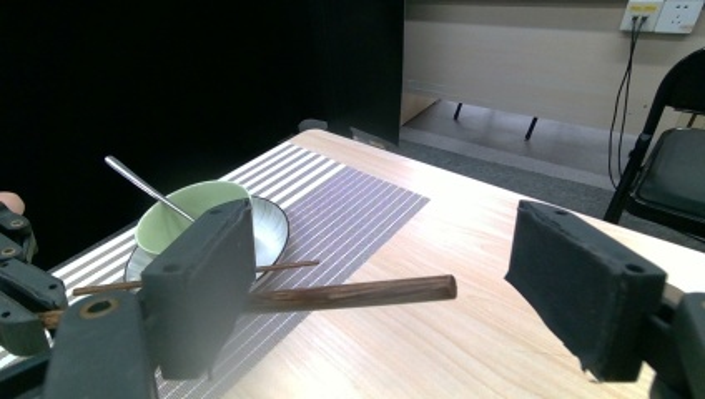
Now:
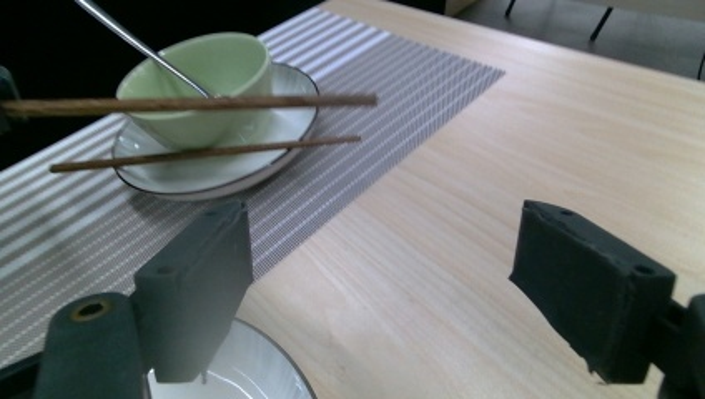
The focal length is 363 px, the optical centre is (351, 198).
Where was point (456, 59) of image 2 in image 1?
[395, 187]
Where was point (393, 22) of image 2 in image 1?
[347, 155]
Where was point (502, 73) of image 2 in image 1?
[428, 200]
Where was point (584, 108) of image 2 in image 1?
[484, 229]
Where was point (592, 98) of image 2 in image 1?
[490, 221]
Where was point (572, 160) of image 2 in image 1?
[475, 271]
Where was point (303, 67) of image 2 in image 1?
[276, 195]
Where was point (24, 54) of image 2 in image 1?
[21, 169]
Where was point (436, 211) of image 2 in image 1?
[376, 316]
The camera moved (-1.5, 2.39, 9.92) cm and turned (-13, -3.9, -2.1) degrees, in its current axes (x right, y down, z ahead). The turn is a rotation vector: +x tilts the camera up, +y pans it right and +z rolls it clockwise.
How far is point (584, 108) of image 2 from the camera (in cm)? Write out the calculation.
Match in image 1: (484, 229)
Lens distortion: small
Without the rotation = (484, 229) rotated by (13, 3.9, 2.1) degrees = (514, 151)
Disparity in x = 514 − 584 = -70 px
Pixels from centre = 514 − 351 = 163 px
Depth = (focal length × move right − pixels from centre × move ahead) / disparity = (363 × (-1.5) − 163 × 9.92) / (-70) = (-544.5 − 1616.96) / (-70) = -2161.46 / (-70) = 30.9 cm
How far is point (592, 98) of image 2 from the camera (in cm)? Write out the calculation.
Match in image 1: (490, 221)
Lens distortion: small
Without the rotation = (490, 221) rotated by (13, 3.9, 2.1) degrees = (521, 143)
Disparity in x = 521 − 592 = -71 px
Pixels from centre = 521 − 351 = 170 px
Depth = (focal length × move right − pixels from centre × move ahead) / disparity = (363 × (-1.5) − 170 × 9.92) / (-71) = (-544.5 − 1686.4) / (-71) = -2230.9 / (-71) = 31.4 cm
